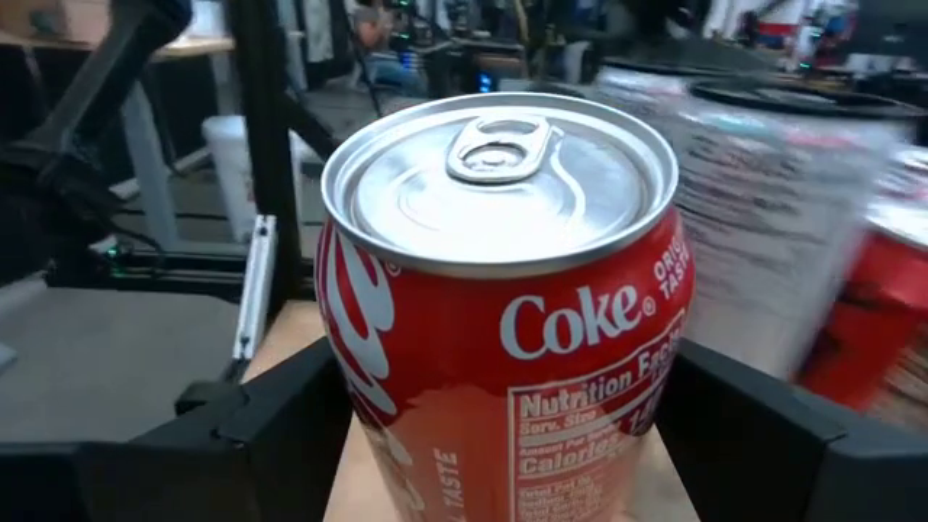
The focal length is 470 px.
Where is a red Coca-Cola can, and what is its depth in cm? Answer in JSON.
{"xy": [503, 261], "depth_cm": 6.1}
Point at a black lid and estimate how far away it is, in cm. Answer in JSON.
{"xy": [764, 94], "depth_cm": 12.9}
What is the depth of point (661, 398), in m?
0.094
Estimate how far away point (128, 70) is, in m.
0.559
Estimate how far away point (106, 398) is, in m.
1.406
